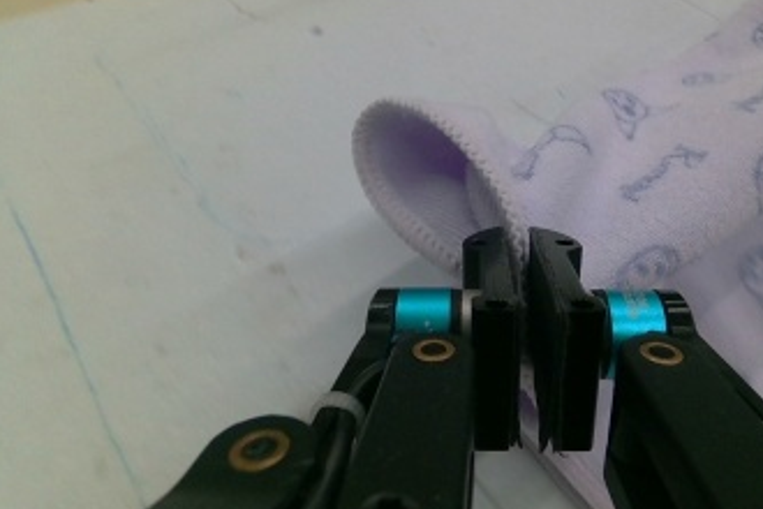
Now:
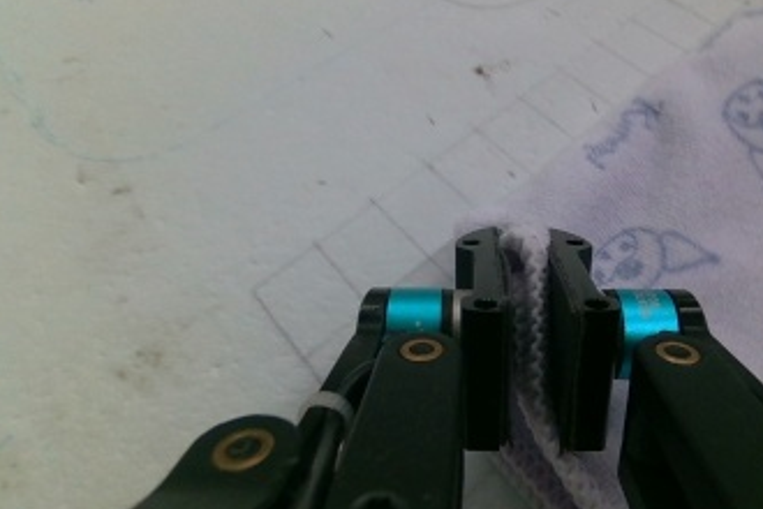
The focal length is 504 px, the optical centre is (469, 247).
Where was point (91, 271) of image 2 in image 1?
[254, 338]
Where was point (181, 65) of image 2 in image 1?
[318, 160]
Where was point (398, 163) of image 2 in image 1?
hidden
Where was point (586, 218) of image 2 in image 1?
hidden
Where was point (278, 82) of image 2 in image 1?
hidden
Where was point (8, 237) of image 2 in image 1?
[182, 301]
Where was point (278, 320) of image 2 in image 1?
hidden
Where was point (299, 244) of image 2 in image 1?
hidden
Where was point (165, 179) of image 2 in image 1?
[311, 261]
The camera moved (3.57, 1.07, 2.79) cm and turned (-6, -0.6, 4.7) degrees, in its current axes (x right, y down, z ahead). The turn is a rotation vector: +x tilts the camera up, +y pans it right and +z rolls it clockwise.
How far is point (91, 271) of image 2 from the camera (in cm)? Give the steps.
Same point in image 1: (254, 338)
Lens distortion: small
With the camera's turn undone = (254, 338) rotated by (6, 0.6, -4.7) degrees = (269, 301)
Shift in x = 269 - 91 = 178 px
Pixels from centre = 269 - 469 = -200 px
Depth = (focal length * move right - pixels from centre * move ahead) / shift = (504 * 3.57 - (-200) * 2.79) / 178 = (1799.28 - (-558)) / 178 = 2357.28 / 178 = 13.2 cm
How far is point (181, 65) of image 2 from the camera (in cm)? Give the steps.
Same point in image 1: (318, 160)
Lens distortion: small
With the camera's turn undone = (318, 160) rotated by (6, 0.6, -4.7) degrees = (311, 118)
Shift in x = 311 - 181 = 130 px
Pixels from centre = 311 - 469 = -158 px
Depth = (focal length * move right - pixels from centre * move ahead) / shift = (504 * 3.57 - (-158) * 2.79) / 130 = (1799.28 - (-440.82)) / 130 = 2240.1 / 130 = 17.2 cm
